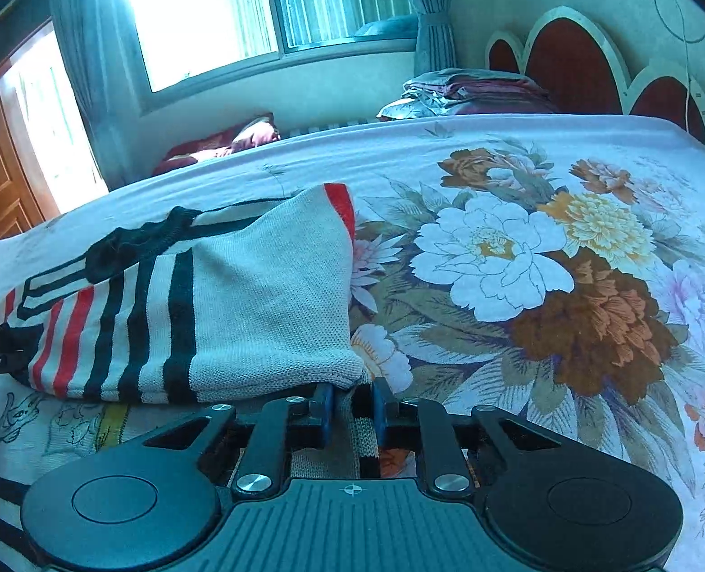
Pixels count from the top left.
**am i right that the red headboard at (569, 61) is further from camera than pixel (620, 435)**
yes

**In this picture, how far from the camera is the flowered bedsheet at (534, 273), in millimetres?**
Somewhere near 203 millimetres.

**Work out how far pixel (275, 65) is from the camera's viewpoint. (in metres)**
That's 1.506 metres.

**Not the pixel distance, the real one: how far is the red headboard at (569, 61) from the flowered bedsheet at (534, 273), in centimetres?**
133.9 centimetres

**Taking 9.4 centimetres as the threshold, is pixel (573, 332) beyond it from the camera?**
yes

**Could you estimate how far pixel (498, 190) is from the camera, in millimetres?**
It's 294 millimetres away.

